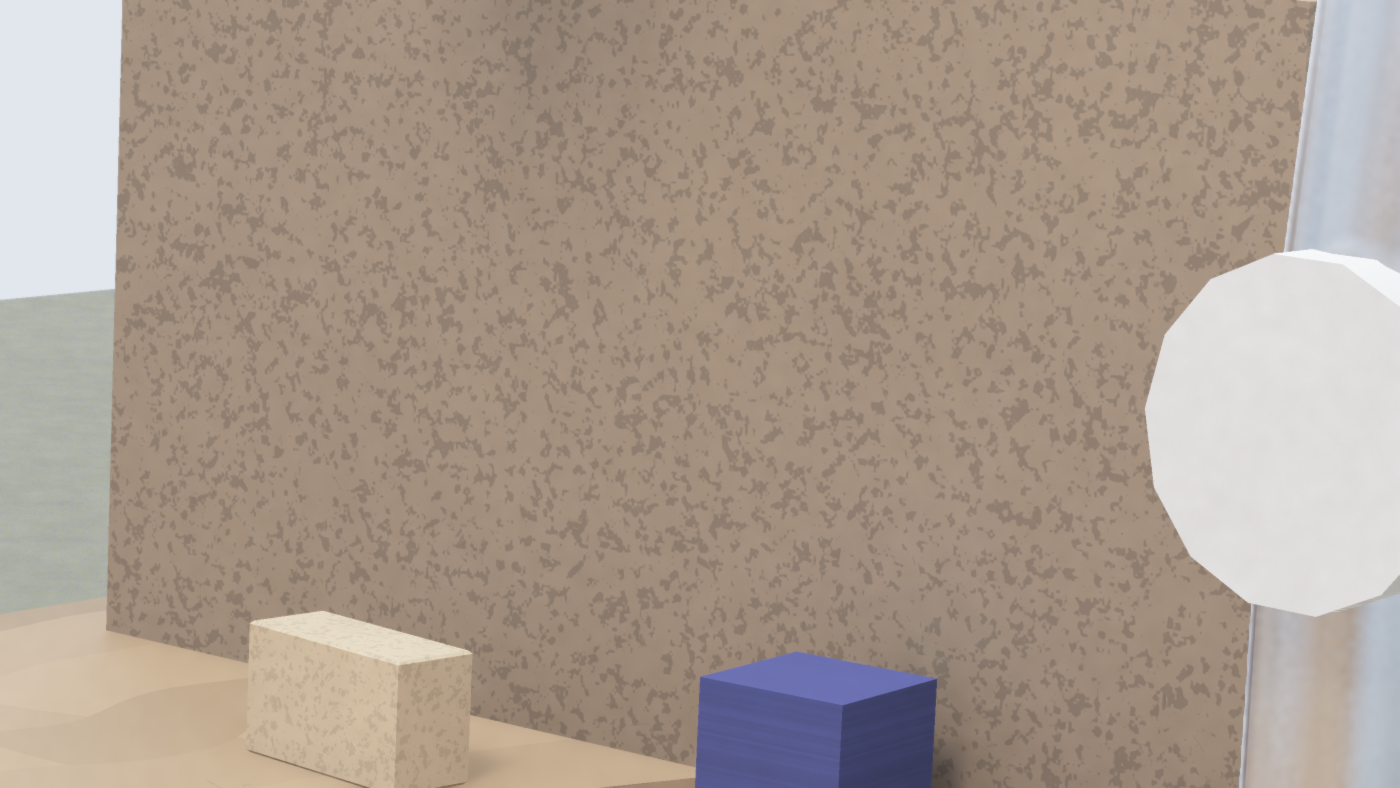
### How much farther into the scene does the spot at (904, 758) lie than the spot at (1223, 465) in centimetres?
23.9 centimetres

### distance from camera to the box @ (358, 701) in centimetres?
117.8 centimetres

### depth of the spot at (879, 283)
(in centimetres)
116.4 centimetres

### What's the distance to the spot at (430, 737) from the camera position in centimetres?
117.6 centimetres

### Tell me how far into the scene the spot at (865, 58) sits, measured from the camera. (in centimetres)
116.0 centimetres

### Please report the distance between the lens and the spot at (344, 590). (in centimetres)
129.2 centimetres

